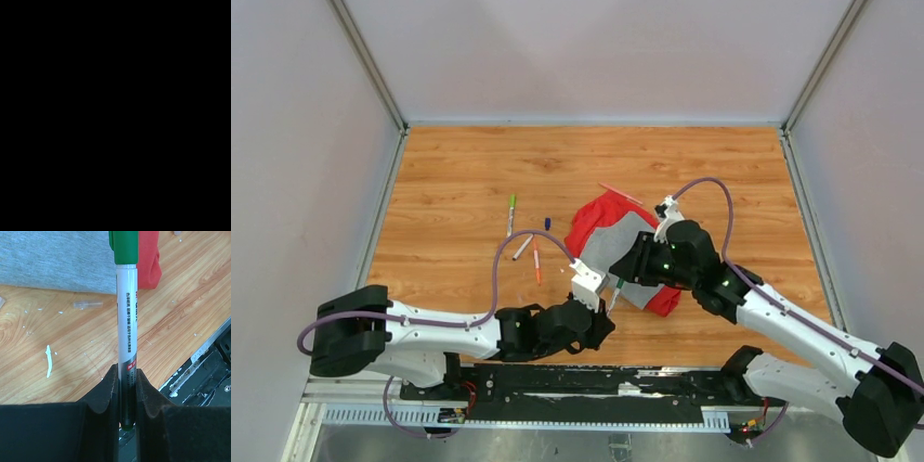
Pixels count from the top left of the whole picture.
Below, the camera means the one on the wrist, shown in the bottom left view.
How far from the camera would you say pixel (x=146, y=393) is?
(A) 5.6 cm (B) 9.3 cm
(B) 9.3 cm
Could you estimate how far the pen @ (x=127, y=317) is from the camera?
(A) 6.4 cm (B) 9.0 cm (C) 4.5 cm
(B) 9.0 cm
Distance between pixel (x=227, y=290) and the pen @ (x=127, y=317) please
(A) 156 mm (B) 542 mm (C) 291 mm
(C) 291 mm
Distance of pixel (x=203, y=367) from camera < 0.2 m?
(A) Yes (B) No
(B) No
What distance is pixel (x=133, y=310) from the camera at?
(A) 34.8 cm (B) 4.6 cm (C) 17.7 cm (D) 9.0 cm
(D) 9.0 cm
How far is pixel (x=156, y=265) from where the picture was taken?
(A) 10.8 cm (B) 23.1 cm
(B) 23.1 cm
